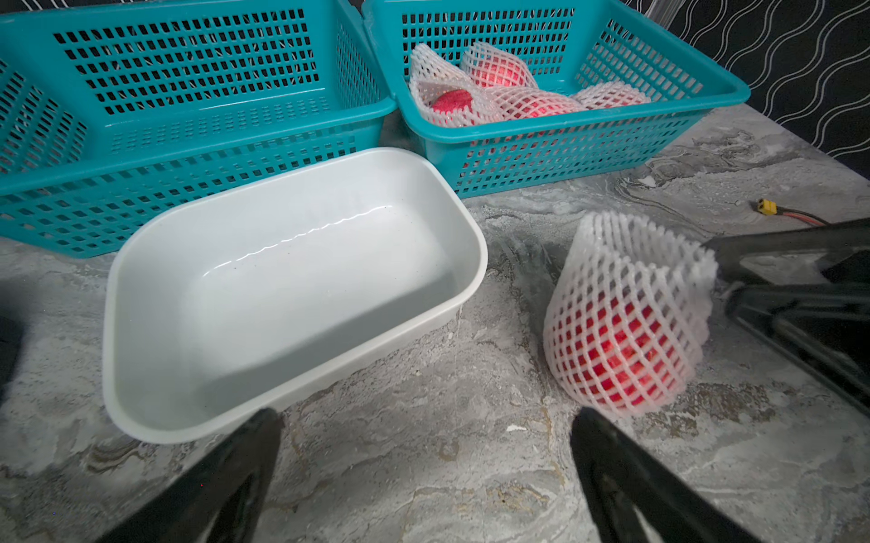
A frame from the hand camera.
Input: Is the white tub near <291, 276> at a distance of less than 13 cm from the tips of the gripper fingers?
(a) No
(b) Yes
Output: a
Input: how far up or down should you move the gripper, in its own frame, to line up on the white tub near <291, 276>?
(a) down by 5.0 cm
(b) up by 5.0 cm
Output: a
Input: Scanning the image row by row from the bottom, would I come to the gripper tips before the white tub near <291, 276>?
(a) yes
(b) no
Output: a
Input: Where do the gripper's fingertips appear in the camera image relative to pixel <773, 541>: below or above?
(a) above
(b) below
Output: a
